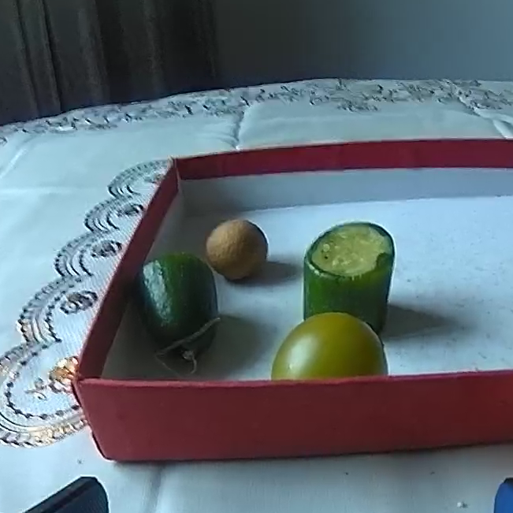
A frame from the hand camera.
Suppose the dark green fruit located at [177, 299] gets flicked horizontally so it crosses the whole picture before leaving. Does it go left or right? right
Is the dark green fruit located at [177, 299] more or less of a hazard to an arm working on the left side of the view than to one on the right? more
